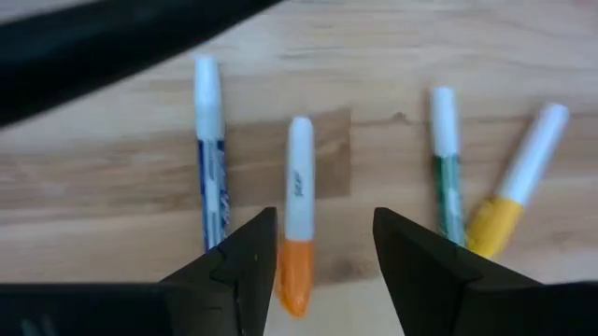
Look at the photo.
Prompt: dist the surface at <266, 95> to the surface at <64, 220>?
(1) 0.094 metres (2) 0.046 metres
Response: (1) 0.094 metres

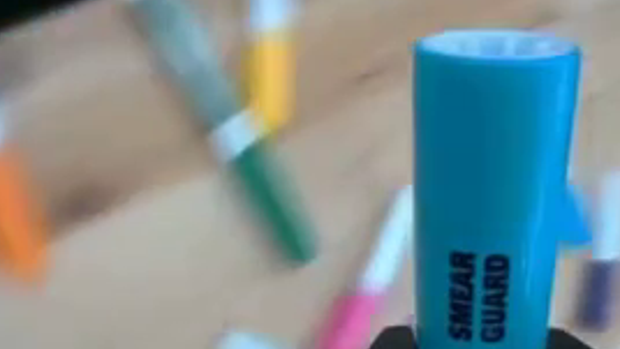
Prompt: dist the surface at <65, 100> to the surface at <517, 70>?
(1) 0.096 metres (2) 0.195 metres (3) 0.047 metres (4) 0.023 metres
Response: (2) 0.195 metres

